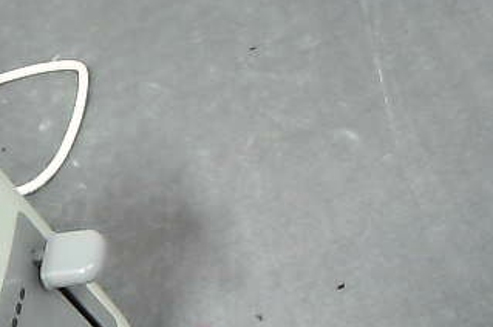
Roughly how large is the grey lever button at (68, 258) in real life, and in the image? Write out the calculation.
Actual span ≈ 2.9 cm
Opposite edges: (41, 262), (104, 255)
Apparent span = sqrt((104 - 41)^2 + (262 - 255)^2) = 63 px
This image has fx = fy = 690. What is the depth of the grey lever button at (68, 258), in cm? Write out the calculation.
Depth = focal length * actual span / apparent span = 690 * 2.9 / 63 = 31.8 cm
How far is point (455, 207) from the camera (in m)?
0.420
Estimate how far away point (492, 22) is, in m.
0.493
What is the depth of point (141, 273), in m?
0.467
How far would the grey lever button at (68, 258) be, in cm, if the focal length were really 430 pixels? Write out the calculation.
Depth = focal length * actual span / apparent span = 430 * 2.9 / 63 = 19.8 cm
